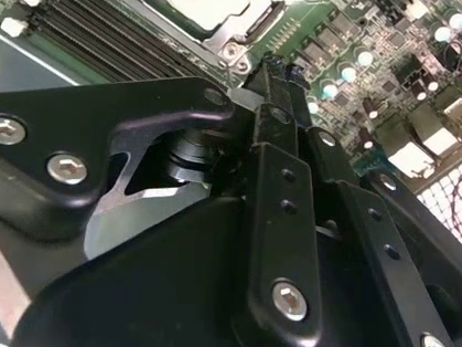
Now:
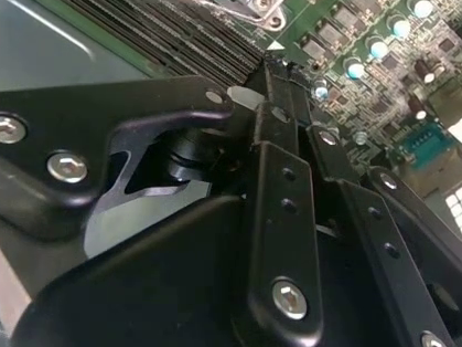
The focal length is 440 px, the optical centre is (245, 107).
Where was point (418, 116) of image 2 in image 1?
[366, 145]
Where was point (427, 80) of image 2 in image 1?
[371, 116]
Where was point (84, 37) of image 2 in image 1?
[79, 77]
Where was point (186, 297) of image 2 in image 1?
on the gripper
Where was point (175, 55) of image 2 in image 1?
hidden
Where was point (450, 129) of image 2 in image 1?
[390, 159]
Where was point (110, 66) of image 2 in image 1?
hidden
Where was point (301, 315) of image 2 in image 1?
on the gripper
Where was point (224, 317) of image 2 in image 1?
on the gripper
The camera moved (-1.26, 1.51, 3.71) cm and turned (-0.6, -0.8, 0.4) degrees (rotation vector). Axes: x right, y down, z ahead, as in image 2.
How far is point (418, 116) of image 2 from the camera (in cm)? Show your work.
In image 1: (366, 145)
Lens distortion: small
With the camera's turn undone = (366, 145) rotated by (0.6, 0.8, -0.4) degrees = (373, 140)
Parallax in x = 373 - 418 = -45 px
Pixels from centre = 373 - 245 = 128 px
Depth = (focal length · move right - pixels from centre · move ahead) / parallax = (440 · (-1.26) - 128 · 3.71) / (-45) = (-554.4 - 474.88) / (-45) = -1029.28 / (-45) = 22.9 cm
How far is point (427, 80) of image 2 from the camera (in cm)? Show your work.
In image 1: (371, 116)
Lens distortion: small
With the camera's turn undone = (371, 116) rotated by (0.6, 0.8, -0.4) degrees = (378, 111)
Parallax in x = 378 - 427 = -49 px
Pixels from centre = 378 - 245 = 133 px
Depth = (focal length · move right - pixels from centre · move ahead) / parallax = (440 · (-1.26) - 133 · 3.71) / (-49) = (-554.4 - 493.43) / (-49) = -1047.83 / (-49) = 21.4 cm
